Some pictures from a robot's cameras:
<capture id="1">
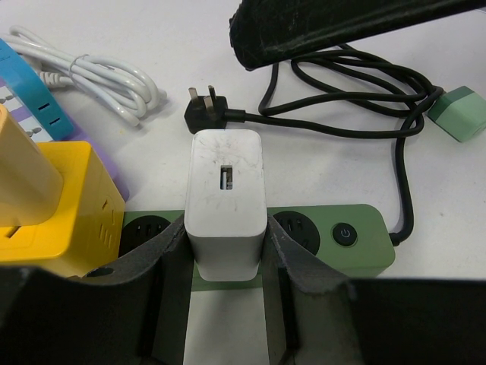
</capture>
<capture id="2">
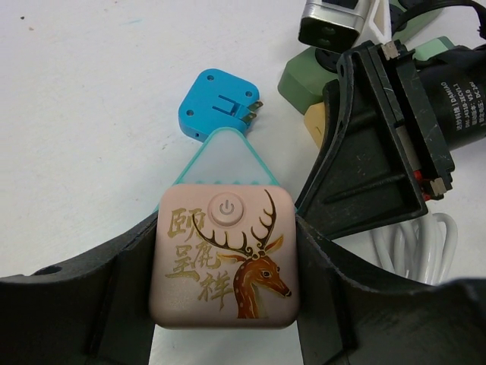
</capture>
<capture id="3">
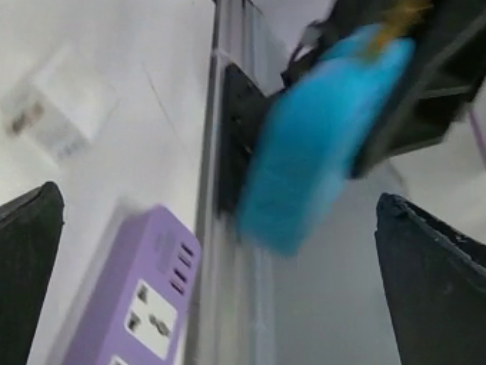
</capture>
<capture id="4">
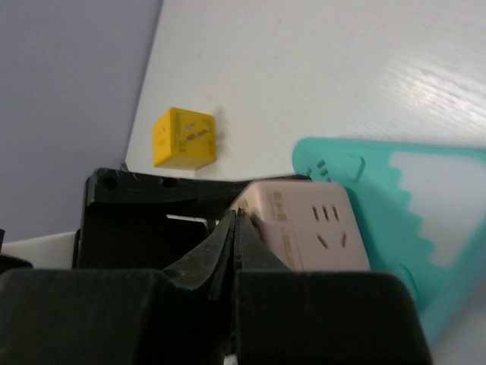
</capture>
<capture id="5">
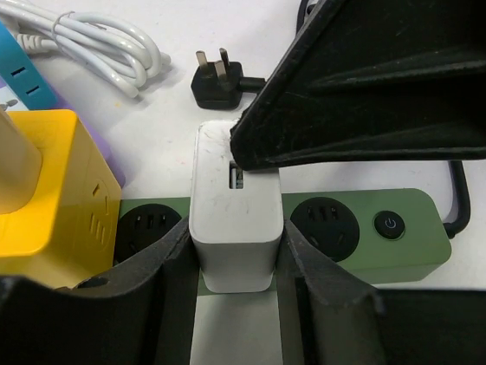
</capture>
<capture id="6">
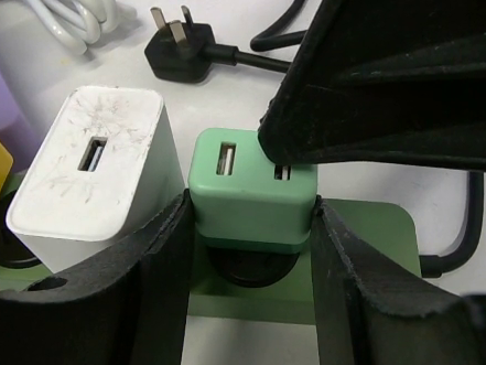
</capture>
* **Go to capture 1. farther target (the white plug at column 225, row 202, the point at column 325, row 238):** The point at column 325, row 238.
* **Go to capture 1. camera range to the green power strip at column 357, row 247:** 7 in.
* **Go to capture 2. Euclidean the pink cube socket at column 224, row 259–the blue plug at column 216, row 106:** 6 in.
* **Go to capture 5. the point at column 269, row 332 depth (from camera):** 7 in.
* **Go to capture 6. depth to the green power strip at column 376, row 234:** 7 in.
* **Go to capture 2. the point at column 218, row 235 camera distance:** 5 in.
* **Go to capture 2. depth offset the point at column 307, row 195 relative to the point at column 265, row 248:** 3 in.
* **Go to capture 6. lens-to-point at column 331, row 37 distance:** 4 in.
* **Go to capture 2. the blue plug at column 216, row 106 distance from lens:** 10 in.
